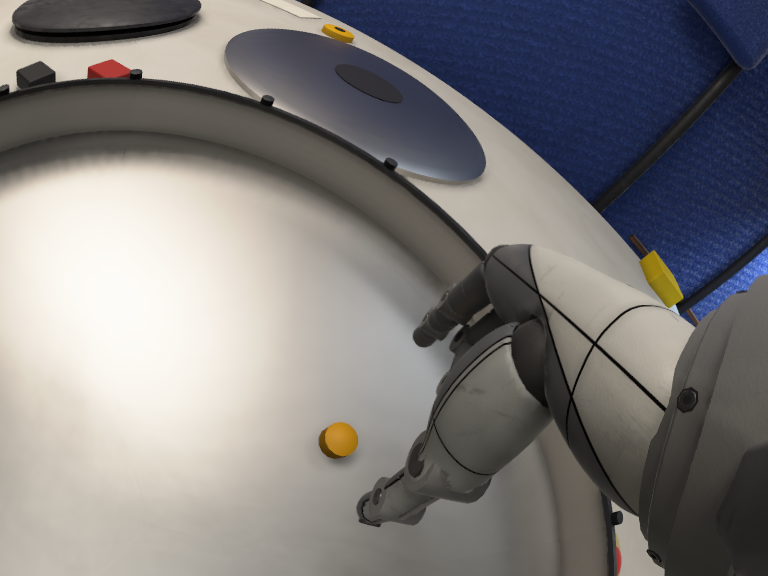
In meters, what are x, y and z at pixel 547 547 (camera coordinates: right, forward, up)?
(0.181, 0.279, -0.287)

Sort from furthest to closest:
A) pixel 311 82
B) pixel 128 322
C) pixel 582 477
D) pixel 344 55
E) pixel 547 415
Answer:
pixel 344 55 > pixel 311 82 > pixel 582 477 > pixel 128 322 > pixel 547 415

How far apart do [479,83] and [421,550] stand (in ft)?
5.861

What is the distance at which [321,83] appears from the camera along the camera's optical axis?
628 mm

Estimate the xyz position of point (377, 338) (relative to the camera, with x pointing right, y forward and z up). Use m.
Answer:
(-0.006, 0.343, -0.050)

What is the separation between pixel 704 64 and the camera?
902 millimetres

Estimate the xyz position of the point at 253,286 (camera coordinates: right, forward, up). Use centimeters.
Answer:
(-12.0, 30.6, 0.1)

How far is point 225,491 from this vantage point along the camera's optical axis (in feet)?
0.648

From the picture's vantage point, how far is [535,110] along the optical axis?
1.444 m

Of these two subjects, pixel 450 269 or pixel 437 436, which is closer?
pixel 437 436

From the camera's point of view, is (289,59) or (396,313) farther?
(289,59)

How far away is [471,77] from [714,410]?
180.9 centimetres

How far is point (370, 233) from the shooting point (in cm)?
42.5

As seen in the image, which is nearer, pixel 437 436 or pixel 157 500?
pixel 437 436

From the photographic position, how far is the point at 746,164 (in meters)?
1.055

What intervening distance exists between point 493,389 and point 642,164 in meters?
1.879

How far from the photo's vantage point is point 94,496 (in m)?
0.144

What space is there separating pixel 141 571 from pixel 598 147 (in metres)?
2.006

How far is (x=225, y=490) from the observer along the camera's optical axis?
0.649ft

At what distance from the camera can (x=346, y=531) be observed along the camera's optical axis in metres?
0.220

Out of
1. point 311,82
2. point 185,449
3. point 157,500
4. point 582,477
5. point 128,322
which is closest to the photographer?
point 157,500

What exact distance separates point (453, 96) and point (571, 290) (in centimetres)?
134.6

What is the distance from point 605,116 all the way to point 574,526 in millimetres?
1749
